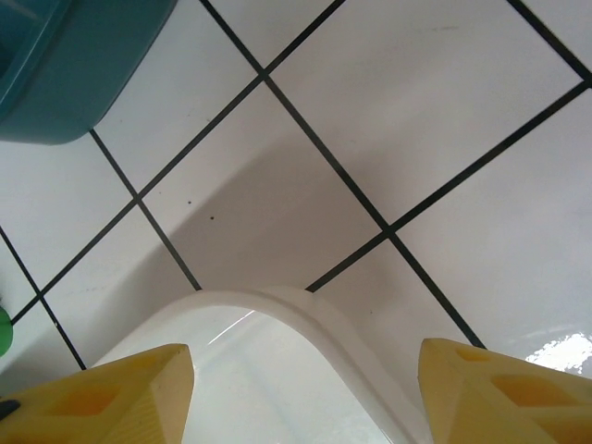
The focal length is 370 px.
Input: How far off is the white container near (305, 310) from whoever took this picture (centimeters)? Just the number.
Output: 18.0
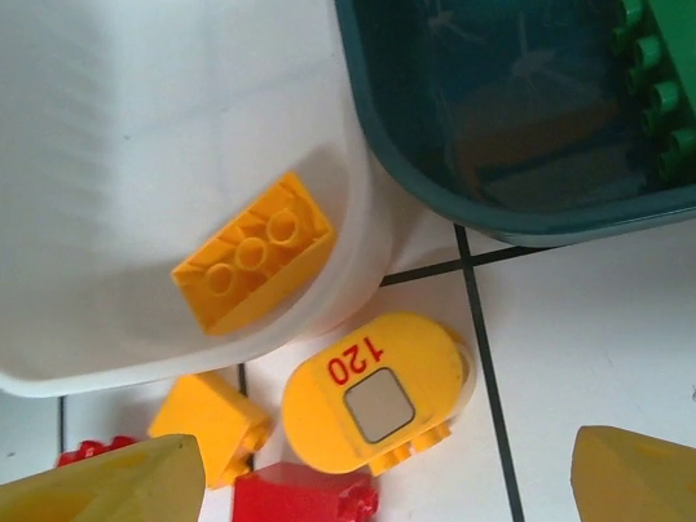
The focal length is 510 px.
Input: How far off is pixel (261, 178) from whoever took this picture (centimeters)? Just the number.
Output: 22.7
